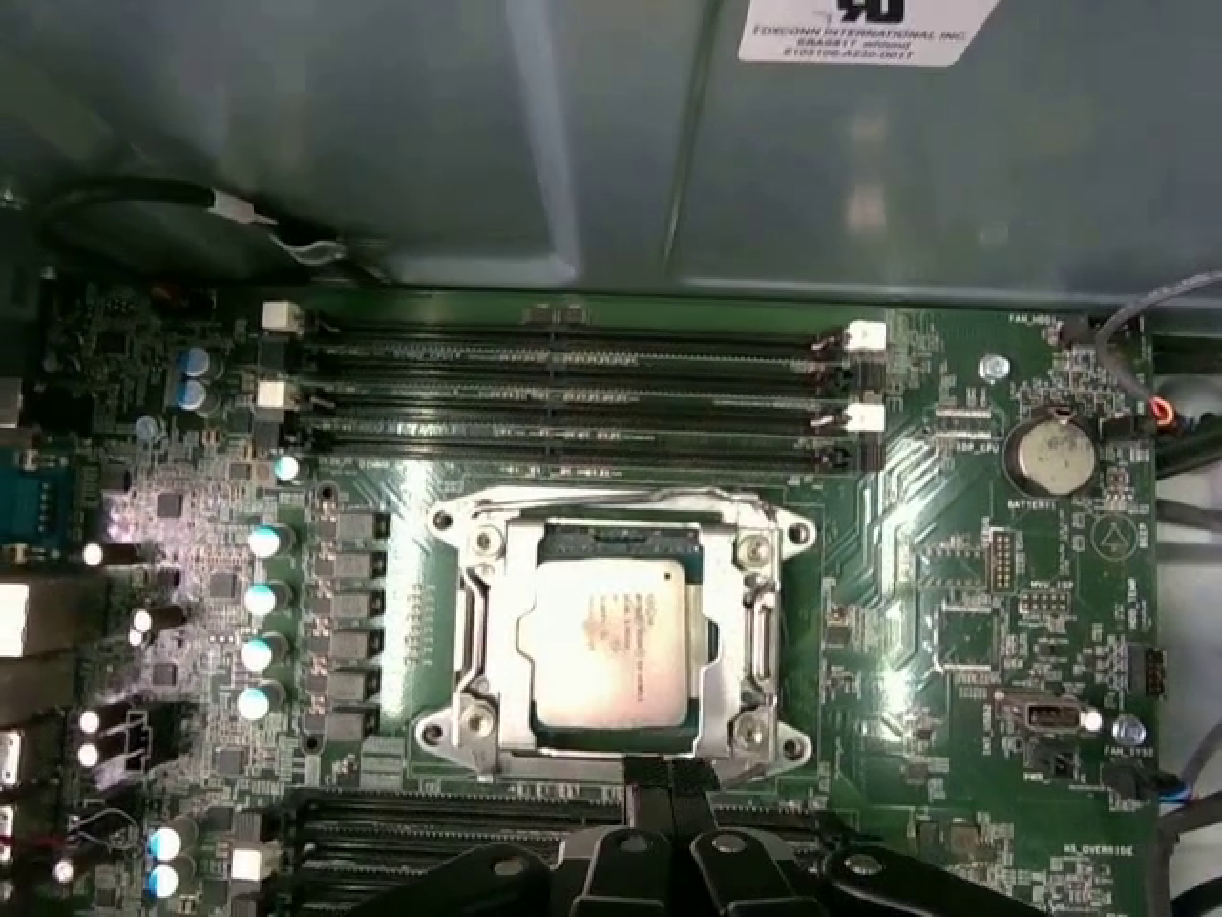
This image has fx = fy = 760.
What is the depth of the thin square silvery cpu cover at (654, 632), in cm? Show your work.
Real span ≈ 8.2 cm
Endpoints: (458, 631), (777, 634)
Span in pixels = √((777 - 458)² + (634 - 631)²) = 319 px
Depth = focal length · real span / span in pixels = 760 · 8.2 / 319 = 19.5 cm
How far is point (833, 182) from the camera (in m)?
0.14
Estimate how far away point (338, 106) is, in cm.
12.7
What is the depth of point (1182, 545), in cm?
21.5
